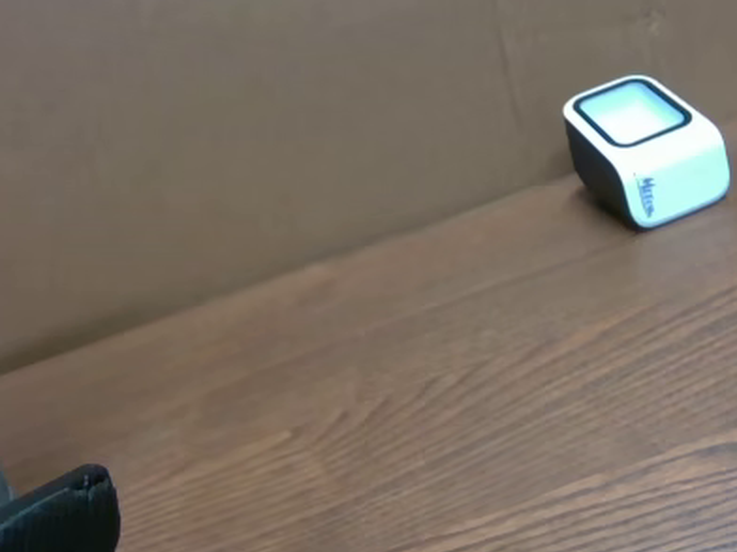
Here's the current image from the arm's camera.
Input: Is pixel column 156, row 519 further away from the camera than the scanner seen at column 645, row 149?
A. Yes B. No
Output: B. No
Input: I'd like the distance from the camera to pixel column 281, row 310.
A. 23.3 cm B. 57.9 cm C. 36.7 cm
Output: B. 57.9 cm
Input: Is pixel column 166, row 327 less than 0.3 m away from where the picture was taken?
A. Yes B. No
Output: B. No
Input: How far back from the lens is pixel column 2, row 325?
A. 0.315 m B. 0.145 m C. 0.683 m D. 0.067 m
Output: C. 0.683 m
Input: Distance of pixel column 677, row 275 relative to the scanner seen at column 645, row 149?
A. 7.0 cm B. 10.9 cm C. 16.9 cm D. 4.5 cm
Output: B. 10.9 cm
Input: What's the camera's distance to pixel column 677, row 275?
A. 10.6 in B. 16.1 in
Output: B. 16.1 in
